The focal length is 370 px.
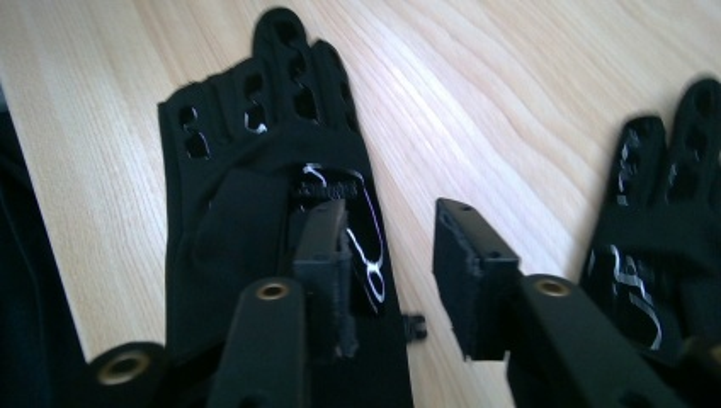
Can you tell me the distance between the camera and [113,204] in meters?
0.18

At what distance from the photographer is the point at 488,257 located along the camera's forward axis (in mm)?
73

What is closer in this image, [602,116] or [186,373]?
[186,373]

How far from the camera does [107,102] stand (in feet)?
0.65

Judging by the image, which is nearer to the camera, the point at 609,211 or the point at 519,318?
the point at 519,318

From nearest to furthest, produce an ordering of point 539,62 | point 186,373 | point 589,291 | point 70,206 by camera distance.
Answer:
point 186,373, point 589,291, point 70,206, point 539,62

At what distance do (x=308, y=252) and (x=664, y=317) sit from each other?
0.520 ft

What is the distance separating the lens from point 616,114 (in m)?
0.19

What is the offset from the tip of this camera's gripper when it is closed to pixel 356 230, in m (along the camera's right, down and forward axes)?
(-0.010, 0.003, 0.049)

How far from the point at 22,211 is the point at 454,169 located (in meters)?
0.25

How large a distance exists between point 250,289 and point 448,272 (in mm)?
49

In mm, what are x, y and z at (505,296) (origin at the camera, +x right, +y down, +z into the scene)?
(30, 18, 74)

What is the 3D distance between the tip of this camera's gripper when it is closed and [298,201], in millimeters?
61

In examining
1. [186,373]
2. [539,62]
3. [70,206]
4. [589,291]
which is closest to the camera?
[186,373]

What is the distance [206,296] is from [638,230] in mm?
190

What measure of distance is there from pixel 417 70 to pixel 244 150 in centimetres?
10.3

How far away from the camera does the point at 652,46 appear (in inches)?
8.13

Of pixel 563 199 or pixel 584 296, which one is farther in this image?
pixel 563 199

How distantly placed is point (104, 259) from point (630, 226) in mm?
239

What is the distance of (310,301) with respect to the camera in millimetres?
74

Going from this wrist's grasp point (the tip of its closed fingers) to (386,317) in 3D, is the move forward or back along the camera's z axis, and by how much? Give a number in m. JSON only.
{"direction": "forward", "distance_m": 0.038}

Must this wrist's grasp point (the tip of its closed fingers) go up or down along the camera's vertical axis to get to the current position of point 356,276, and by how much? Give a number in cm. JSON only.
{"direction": "down", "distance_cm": 2.1}

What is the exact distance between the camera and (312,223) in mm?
90

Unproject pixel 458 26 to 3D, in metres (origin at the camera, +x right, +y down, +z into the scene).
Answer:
(0.057, -0.103, 0.211)

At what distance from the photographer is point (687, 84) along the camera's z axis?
0.652ft

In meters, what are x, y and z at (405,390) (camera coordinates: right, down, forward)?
(0.018, 0.072, 0.144)

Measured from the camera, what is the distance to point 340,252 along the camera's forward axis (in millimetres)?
81
